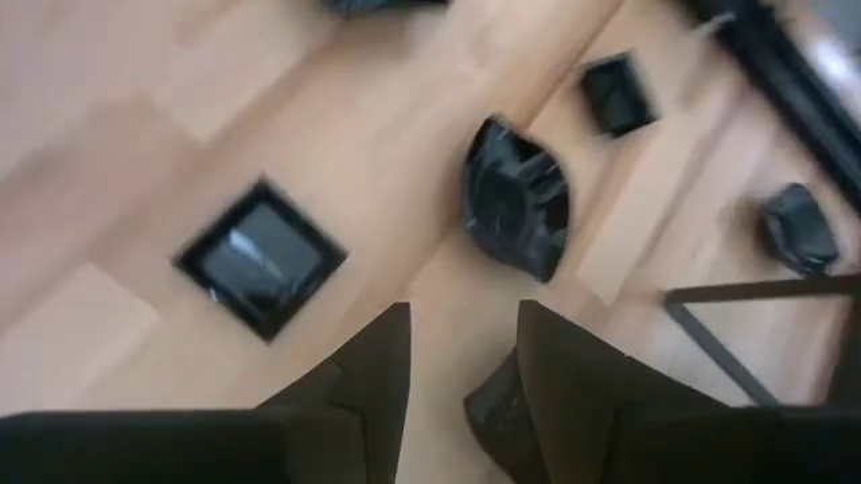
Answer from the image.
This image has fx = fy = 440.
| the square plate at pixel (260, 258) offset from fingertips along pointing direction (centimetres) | 12 |
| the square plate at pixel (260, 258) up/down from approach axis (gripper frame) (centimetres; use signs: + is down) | 3 |
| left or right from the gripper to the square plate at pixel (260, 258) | left |
